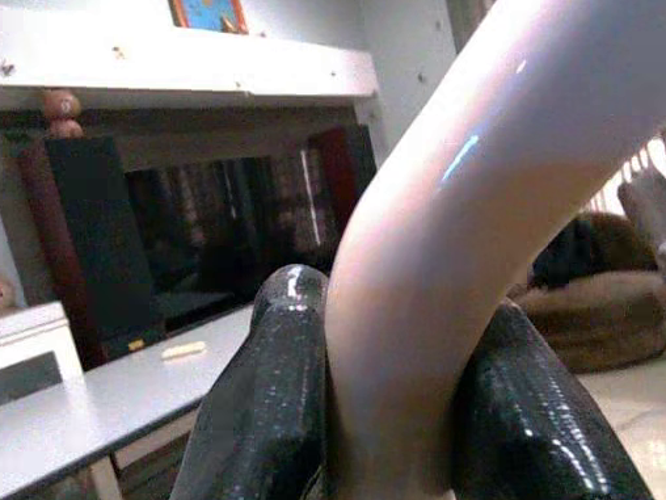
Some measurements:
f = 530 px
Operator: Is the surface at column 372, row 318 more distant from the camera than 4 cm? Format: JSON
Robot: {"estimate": true}
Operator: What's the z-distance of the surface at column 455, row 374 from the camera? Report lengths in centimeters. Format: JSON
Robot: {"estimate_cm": 6.7}
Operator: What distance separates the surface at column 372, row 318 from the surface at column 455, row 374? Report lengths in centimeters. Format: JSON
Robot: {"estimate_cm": 1.3}
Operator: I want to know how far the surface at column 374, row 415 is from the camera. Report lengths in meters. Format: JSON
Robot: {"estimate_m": 0.068}
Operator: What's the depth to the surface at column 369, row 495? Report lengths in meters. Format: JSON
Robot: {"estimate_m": 0.074}
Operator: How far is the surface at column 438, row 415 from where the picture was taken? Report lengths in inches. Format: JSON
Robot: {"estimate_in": 2.7}
